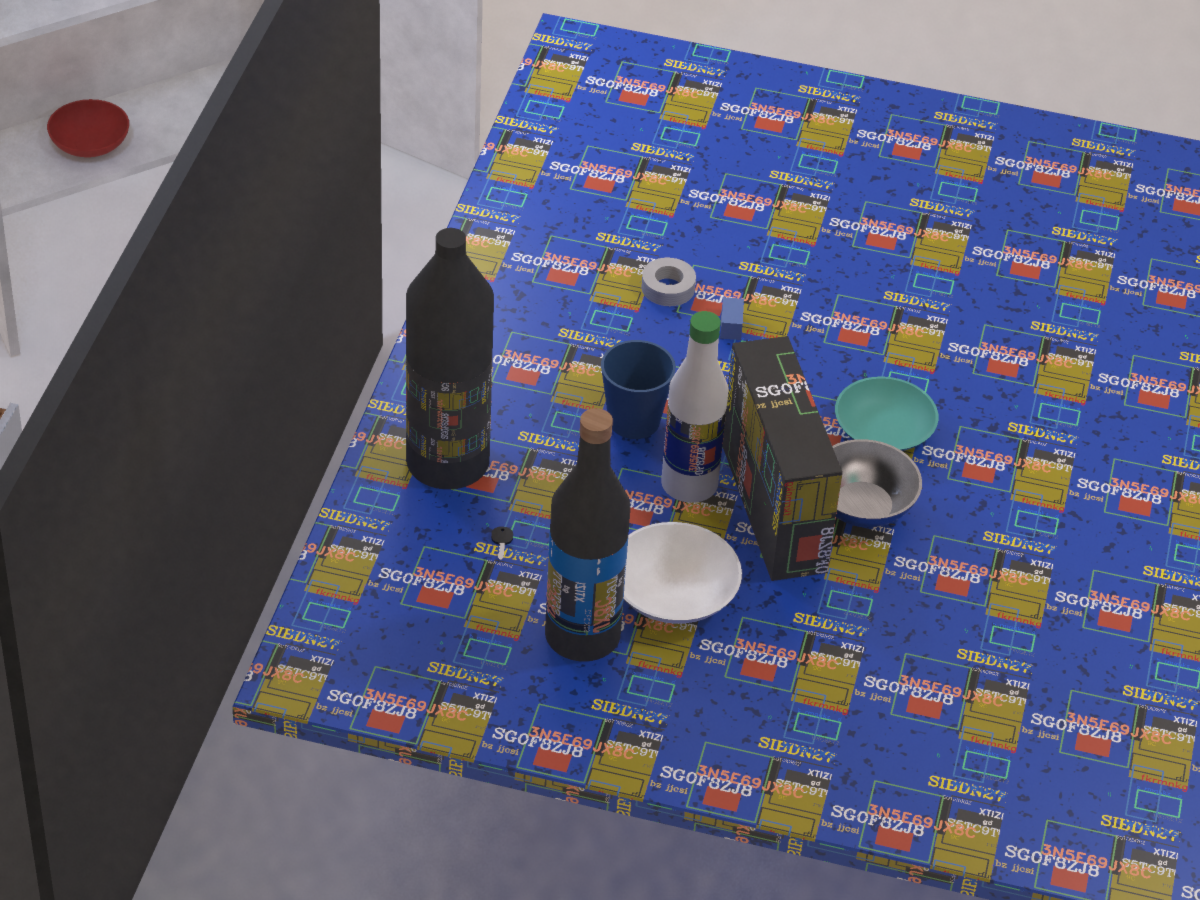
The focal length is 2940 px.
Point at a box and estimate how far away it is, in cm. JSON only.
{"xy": [781, 458], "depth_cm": 291.0}
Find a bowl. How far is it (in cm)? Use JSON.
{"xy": [887, 412], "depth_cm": 317.1}
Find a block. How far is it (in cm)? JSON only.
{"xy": [731, 318], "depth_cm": 323.5}
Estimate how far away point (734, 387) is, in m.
3.041
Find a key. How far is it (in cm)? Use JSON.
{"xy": [502, 539], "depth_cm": 301.6}
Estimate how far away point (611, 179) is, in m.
3.427
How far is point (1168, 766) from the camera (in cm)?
285.2
